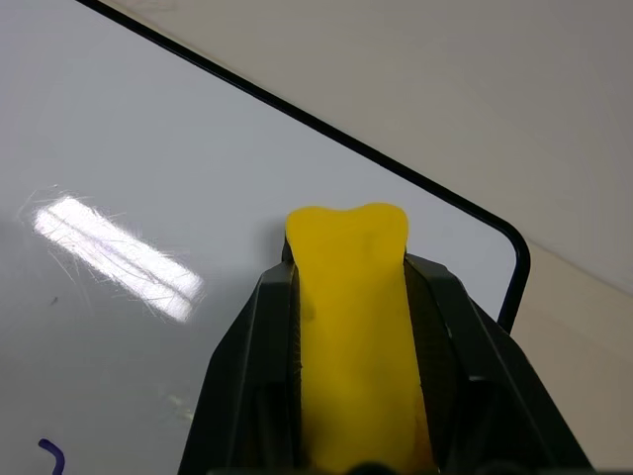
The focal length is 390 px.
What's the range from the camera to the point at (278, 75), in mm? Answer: Approximately 143 millimetres
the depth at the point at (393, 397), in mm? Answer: Approximately 82 millimetres
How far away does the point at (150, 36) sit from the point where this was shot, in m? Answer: Approximately 0.138 metres
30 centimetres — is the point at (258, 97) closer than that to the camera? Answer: Yep
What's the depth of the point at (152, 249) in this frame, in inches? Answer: Approximately 4.5 inches
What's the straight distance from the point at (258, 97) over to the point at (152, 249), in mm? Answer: Approximately 64 millimetres
